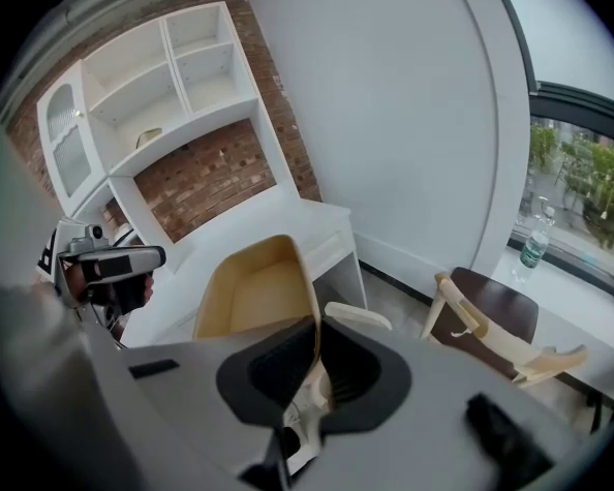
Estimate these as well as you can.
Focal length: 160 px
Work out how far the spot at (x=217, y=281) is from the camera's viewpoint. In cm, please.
About 17.8 cm from the camera.
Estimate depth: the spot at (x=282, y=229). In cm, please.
I'd say 54.1 cm.
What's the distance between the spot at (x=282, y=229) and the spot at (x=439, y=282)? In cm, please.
roughly 47.6 cm
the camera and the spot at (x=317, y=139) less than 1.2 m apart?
Yes.
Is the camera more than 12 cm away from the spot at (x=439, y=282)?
Yes.
